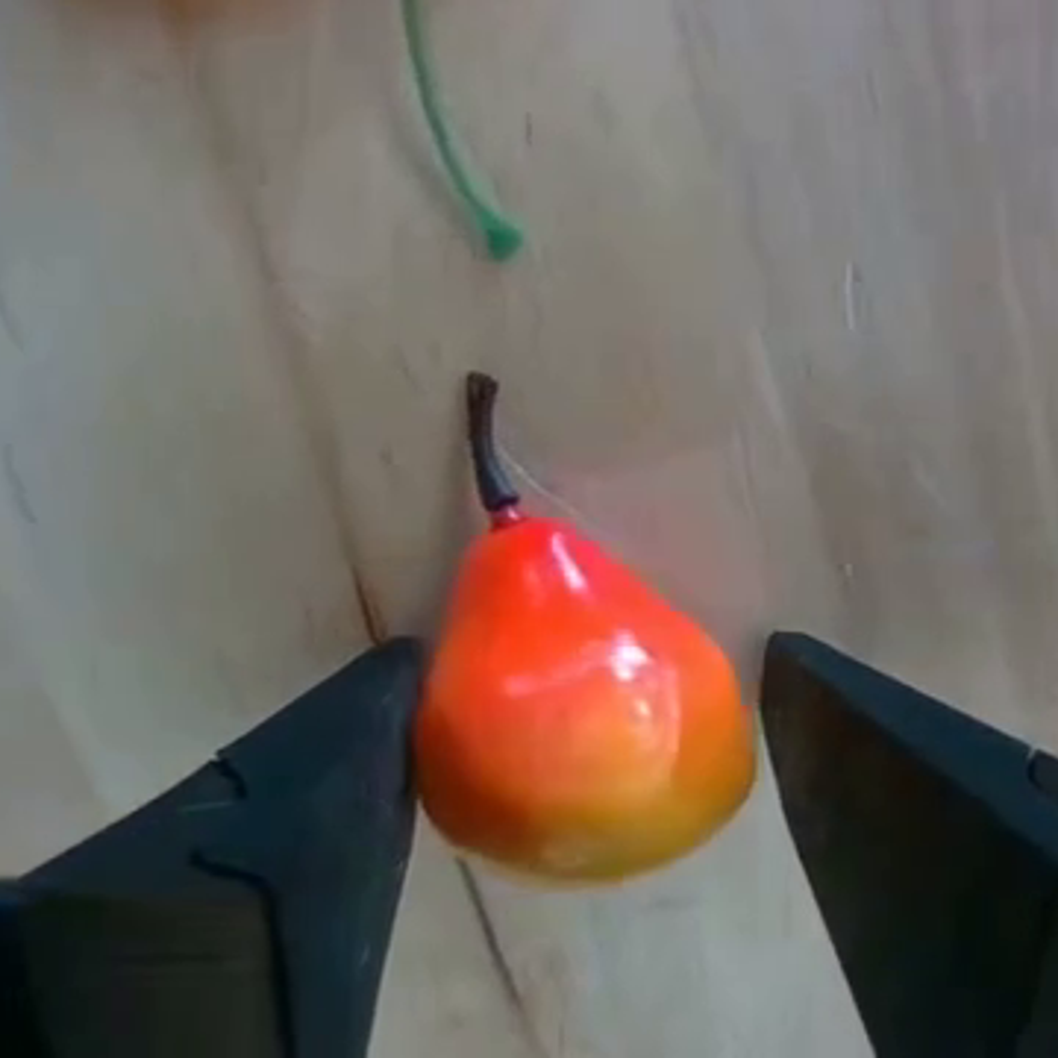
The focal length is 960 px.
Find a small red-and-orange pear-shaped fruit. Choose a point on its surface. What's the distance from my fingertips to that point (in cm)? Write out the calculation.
Where the fingertips would meet: pixel (614, 693), depth ≈ 10.9 cm
Small red-and-orange pear-shaped fruit: pixel (583, 753), depth ≈ 9.0 cm
Ahead = object depth − fingertip depth = 9.0 − 10.9 = -1.9 cm
Right of the fingertips ≈ -0.5 cm
Down from the fingertips ≈ 0.2 cm
Straight-line distance = √(ahead² + right² + down²) = √((-1.9)² + (-0.5)² + 0.2²) = 2.0 cm
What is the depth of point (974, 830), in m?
0.069
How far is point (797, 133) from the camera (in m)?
0.095
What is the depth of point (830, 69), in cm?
9.3
